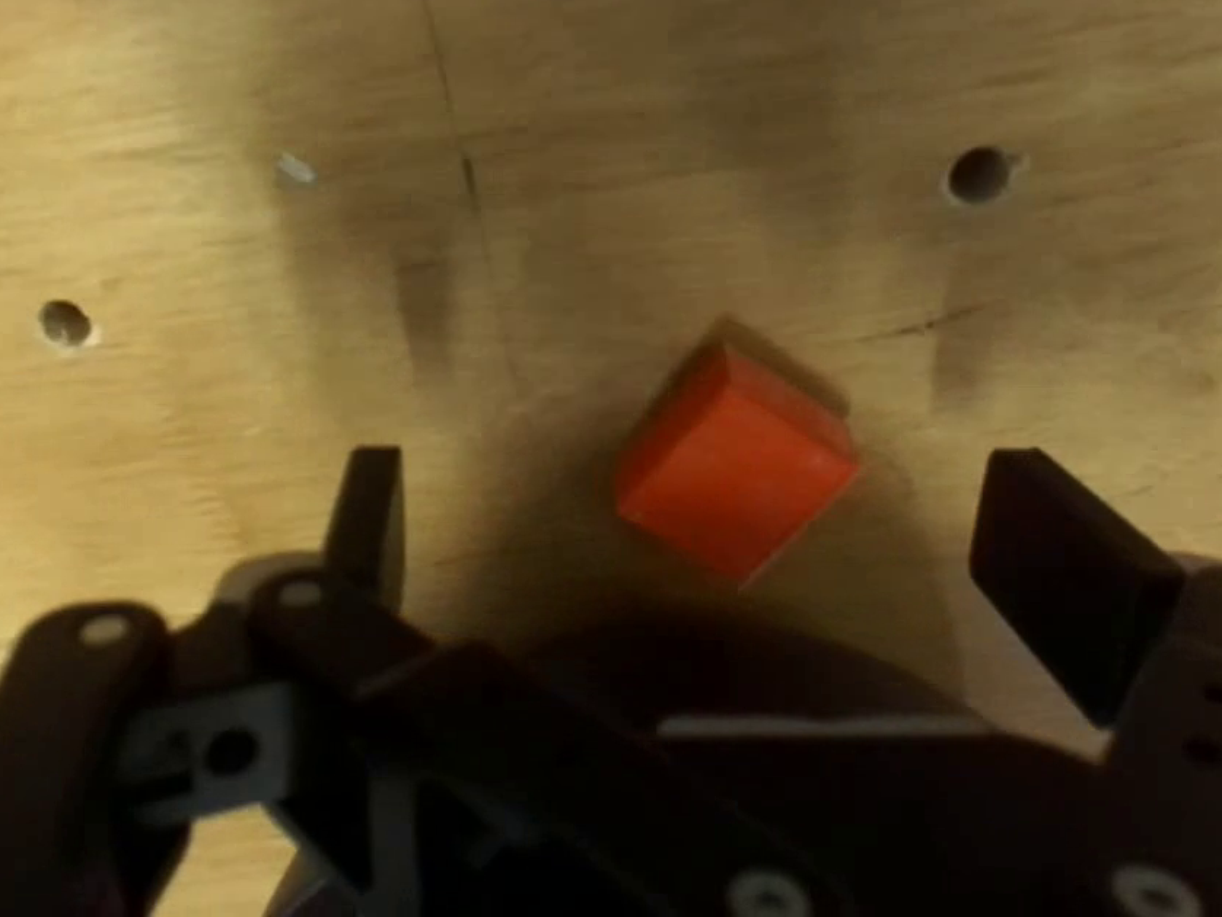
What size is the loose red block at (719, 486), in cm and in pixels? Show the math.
Real size ≈ 4.0 cm
Endpoints: (672, 552), (805, 367)
Size in the image = √((805 − 672)² + (552 − 367)²) = 228 px
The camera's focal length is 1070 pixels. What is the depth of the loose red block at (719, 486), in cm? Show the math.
Depth = focal length × real size ÷ size in the image = 1070 × 4.0 ÷ 228 = 18.8 cm
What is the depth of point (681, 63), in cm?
16.4
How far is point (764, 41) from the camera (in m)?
0.16
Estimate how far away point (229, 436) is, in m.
0.21
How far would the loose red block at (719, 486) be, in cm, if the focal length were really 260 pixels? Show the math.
Depth = focal length × real size ÷ size in the image = 260 × 4.0 ÷ 228 = 4.6 cm
